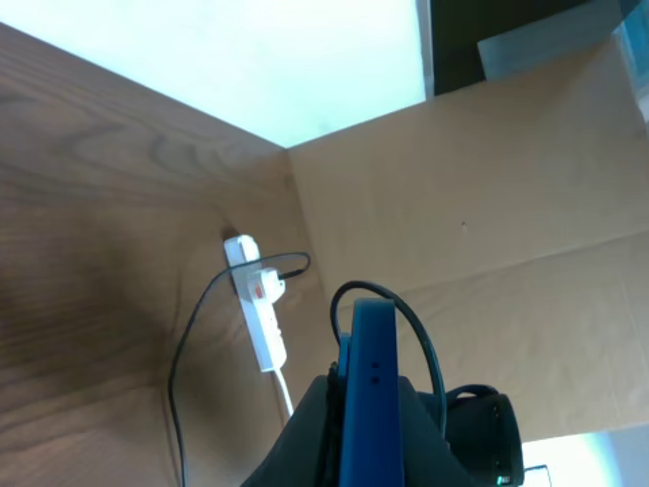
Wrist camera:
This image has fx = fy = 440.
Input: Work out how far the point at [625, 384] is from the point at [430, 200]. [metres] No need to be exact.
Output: 0.57m
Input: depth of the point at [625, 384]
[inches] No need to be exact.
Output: 34in
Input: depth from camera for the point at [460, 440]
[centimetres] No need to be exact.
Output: 27cm
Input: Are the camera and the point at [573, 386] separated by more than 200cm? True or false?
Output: false
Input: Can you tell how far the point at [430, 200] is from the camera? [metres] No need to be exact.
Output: 0.99m
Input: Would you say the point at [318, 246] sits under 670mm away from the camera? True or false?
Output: false
